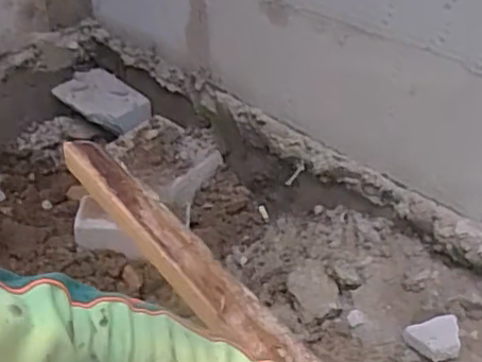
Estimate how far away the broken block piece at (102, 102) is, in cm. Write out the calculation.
Opposite edges: (74, 73), (146, 122)
True span ≈ 19.4 cm
Span in the image = √((146 - 74)² + (122 - 73)²) = 87 px
Focal length ≈ 650 px
Distance from the camera = focal length × true span / span in the image = 650 × 19.4 / 87 = 144.9 cm
